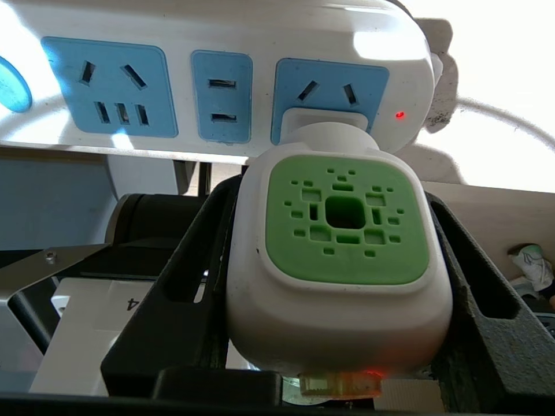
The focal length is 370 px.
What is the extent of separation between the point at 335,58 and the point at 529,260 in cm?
152.4

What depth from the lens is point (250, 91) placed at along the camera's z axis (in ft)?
0.418

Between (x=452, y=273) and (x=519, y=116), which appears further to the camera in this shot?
(x=519, y=116)

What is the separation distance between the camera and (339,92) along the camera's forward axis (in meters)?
0.124

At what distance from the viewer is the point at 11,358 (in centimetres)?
38.8

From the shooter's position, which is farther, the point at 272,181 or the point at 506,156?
the point at 506,156

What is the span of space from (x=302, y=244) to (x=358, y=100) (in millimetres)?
68

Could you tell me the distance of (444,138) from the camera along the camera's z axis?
176mm

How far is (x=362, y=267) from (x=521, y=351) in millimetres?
33

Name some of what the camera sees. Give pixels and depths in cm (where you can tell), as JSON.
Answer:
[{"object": "red light", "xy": [399, 115], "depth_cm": 12.9}, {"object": "white power strip", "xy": [212, 45]}]

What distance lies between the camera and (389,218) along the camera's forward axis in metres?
0.086

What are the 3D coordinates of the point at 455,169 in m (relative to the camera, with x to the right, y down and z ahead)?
(0.093, -0.020, 0.190)

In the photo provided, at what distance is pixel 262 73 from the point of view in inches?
4.83

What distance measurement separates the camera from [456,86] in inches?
6.06

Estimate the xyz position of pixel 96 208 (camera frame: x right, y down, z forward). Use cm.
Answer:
(-49.8, 0.1, 104.3)

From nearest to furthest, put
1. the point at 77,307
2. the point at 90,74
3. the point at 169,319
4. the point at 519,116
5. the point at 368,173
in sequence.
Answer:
the point at 169,319 < the point at 368,173 < the point at 90,74 < the point at 519,116 < the point at 77,307

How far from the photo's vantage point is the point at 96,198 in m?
1.063

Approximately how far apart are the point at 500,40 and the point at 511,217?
137.2 centimetres
